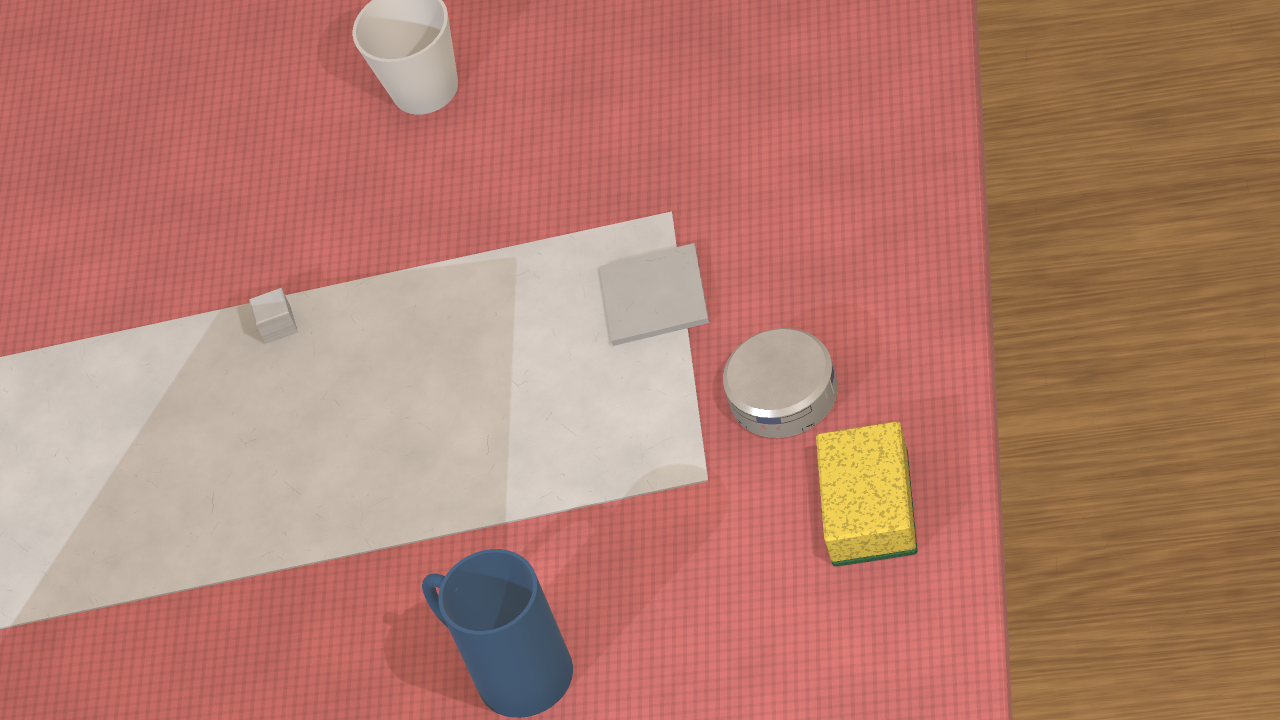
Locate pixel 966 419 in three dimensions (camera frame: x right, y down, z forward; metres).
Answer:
(0.248, 0.045, 2.993)

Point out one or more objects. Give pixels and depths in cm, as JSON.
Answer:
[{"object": "can", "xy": [780, 382], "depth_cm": 300.8}, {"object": "sponge", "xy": [866, 494], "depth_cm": 292.5}]

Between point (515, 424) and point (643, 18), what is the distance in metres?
0.422

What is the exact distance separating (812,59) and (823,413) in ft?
1.214

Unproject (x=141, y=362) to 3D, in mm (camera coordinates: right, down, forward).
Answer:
(-406, 2, 3203)

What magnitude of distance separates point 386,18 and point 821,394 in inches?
21.79

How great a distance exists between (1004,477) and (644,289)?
67.9 centimetres

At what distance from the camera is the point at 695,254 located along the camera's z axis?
3.137m

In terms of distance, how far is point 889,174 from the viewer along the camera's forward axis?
10.347ft

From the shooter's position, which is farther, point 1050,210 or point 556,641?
point 1050,210

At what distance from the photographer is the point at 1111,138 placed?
390.8 centimetres

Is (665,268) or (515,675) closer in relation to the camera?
(515,675)

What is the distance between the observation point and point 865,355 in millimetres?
3050

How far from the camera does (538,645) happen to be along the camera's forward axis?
9.396 ft

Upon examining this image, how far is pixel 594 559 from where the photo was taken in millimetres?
2990

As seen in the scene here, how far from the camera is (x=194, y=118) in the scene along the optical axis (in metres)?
3.356

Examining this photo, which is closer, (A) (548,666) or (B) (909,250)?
(A) (548,666)

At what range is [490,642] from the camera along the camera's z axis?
2837 mm
